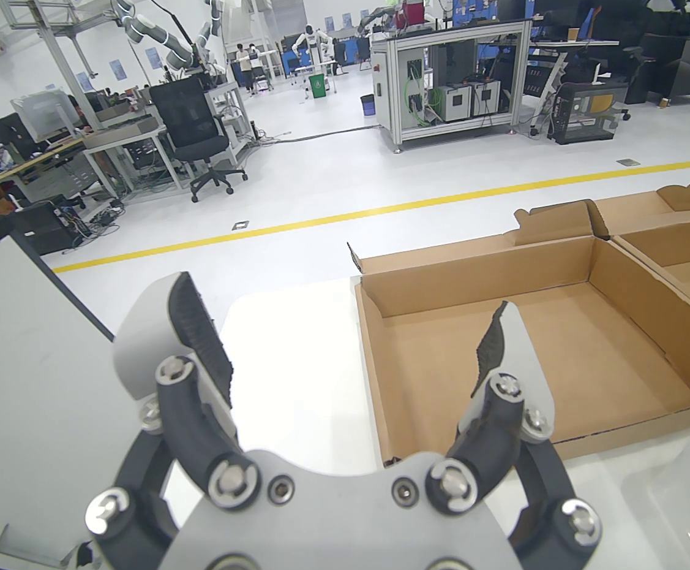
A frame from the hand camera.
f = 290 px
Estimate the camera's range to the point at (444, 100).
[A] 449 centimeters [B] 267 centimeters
[B] 267 centimeters

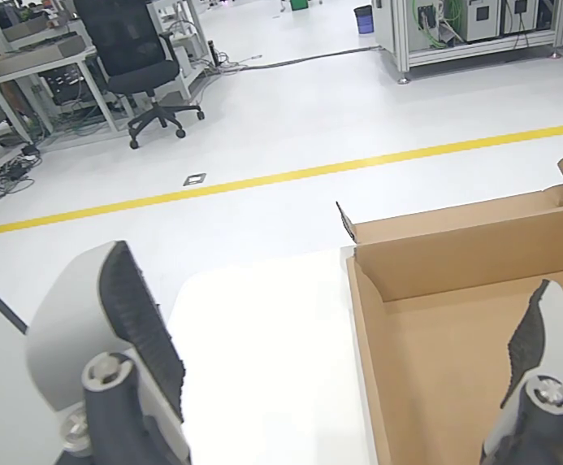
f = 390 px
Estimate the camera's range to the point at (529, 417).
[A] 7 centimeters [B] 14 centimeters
[A] 7 centimeters

